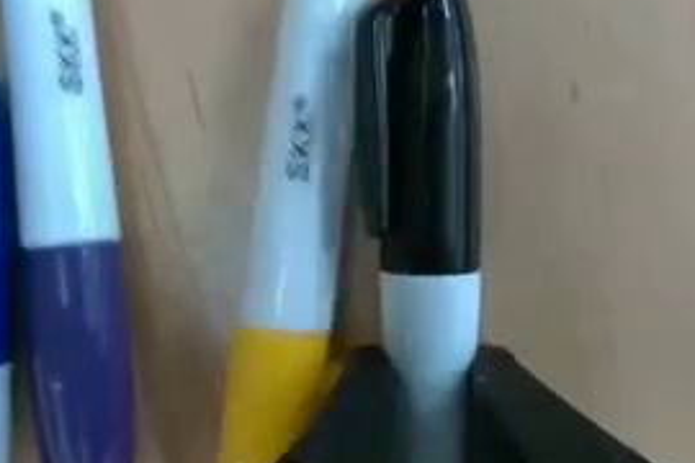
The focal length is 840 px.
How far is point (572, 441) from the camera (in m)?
0.079
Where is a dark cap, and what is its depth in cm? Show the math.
Pixel: (413, 42)
Opposite edges: (355, 118), (476, 116)
Span in the image = √((476 - 355)² + (118 - 116)²) = 121 px
Physical span ≈ 1.4 cm
Depth = focal length · physical span / span in the image = 840 · 1.4 / 121 = 9.7 cm
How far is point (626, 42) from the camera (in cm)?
11.2
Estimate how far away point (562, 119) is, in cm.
11.3
